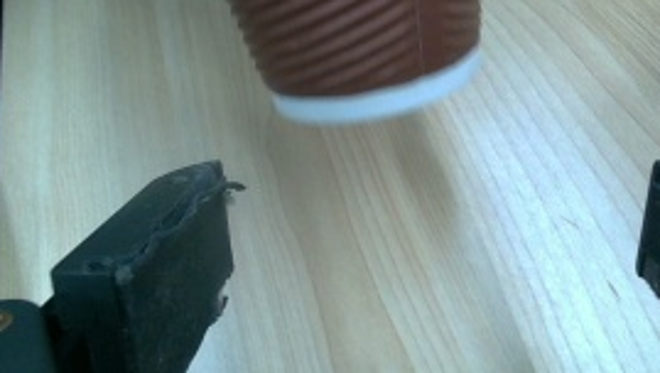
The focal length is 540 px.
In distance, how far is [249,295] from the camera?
0.191 meters

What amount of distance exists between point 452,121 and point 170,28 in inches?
5.72

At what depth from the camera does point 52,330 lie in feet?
0.223

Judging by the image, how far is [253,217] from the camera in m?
0.205

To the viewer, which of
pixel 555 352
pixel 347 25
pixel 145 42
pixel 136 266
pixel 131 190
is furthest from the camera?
pixel 145 42

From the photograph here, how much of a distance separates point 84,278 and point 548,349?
0.139m

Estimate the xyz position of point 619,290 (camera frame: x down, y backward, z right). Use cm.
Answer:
(3.3, -16.1, 9.2)

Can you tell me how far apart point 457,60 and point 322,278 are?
0.095 meters

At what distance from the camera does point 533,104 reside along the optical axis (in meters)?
0.197

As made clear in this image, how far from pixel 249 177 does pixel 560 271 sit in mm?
119

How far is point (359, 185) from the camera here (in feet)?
0.656

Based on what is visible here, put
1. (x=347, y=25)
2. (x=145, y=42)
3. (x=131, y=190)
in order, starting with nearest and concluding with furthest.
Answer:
(x=347, y=25) → (x=131, y=190) → (x=145, y=42)

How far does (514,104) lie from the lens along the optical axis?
0.199 meters

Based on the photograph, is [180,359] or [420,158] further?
[420,158]

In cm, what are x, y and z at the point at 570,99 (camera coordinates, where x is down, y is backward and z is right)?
(-3.3, -19.5, 9.2)

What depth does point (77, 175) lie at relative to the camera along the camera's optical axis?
23.3 centimetres

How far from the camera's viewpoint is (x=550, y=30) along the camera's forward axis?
0.211m

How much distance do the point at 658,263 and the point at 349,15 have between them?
7.7 cm

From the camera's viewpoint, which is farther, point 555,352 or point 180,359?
point 555,352

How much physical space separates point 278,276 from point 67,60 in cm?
16.0

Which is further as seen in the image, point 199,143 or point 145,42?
point 145,42

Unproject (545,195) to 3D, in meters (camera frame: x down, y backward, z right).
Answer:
(0.003, -0.180, 0.076)

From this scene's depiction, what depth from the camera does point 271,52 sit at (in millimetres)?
127
